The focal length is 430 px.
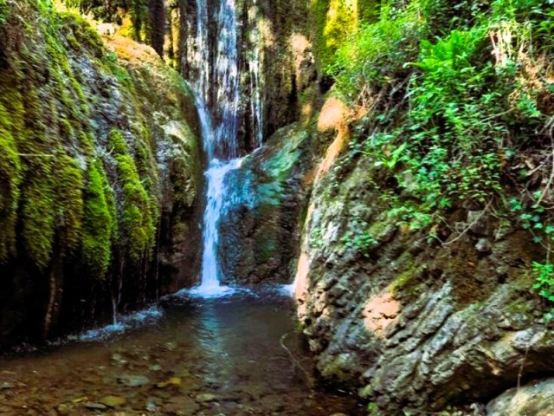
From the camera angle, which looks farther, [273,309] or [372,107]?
[273,309]

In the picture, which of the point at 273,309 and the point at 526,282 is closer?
the point at 526,282

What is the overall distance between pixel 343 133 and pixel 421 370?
295 cm

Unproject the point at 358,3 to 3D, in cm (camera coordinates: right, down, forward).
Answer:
(150, -374, 793)

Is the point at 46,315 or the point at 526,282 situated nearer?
the point at 526,282

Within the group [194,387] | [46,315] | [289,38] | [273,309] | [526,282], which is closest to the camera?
[526,282]

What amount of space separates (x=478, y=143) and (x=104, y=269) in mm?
4236

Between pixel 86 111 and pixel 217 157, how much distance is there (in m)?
4.47

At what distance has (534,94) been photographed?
3068mm

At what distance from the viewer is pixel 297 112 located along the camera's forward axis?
31.4 ft

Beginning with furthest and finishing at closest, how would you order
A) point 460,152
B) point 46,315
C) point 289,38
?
1. point 289,38
2. point 46,315
3. point 460,152

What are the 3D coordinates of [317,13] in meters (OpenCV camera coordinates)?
(0.83, -4.00, 8.92)

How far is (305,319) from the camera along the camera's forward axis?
446 cm

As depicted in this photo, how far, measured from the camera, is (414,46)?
449 centimetres

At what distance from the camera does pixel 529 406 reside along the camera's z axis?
2.46 meters

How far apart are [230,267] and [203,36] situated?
23.0ft

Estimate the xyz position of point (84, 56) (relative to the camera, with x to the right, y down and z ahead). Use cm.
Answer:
(-272, -213, 612)

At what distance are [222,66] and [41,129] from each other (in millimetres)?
7466

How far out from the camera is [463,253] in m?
3.18

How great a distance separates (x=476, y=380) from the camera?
9.27 feet

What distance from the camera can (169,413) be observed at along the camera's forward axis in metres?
3.56

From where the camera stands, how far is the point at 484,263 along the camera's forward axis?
304 centimetres

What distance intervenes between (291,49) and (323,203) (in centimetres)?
609
